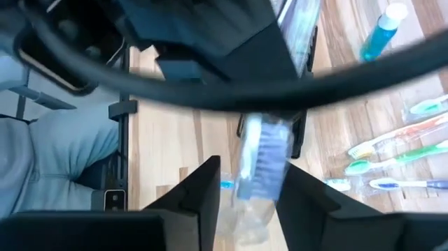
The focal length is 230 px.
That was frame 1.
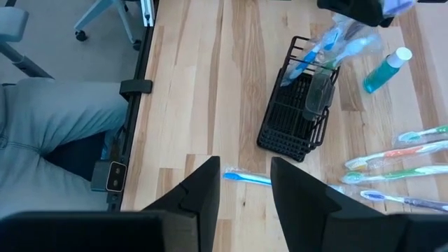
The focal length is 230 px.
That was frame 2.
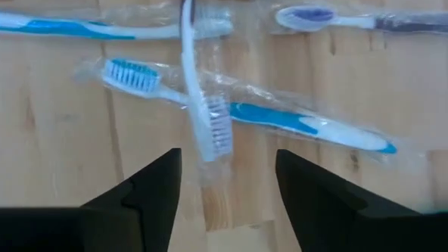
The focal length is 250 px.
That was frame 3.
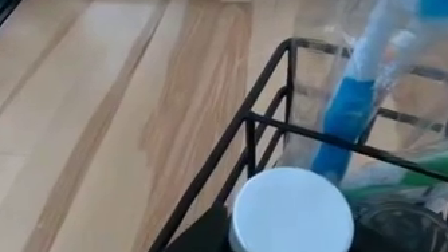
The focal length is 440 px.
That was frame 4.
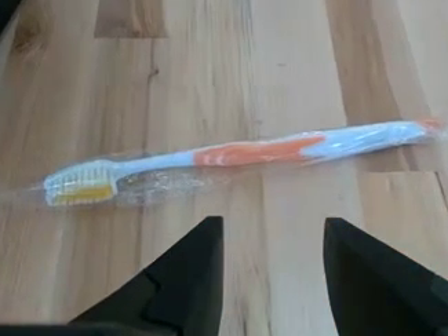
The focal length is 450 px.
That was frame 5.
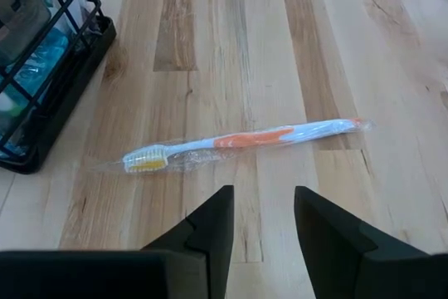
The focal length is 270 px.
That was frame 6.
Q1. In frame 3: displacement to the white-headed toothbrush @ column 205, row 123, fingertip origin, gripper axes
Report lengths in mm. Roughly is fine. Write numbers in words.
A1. left eleven millimetres / up three millimetres / forward thirty-four millimetres

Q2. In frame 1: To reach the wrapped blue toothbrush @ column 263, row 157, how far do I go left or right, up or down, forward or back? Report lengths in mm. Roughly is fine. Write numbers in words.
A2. right six millimetres / up nine millimetres / back nine millimetres

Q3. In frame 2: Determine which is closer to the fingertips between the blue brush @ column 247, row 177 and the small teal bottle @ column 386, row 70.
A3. the blue brush

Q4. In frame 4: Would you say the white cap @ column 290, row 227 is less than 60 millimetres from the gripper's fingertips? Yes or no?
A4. yes

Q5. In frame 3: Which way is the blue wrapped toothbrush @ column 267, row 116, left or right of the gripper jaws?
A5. right

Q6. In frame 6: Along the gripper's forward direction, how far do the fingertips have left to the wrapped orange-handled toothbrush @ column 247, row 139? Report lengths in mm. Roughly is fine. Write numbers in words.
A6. one hundred three millimetres

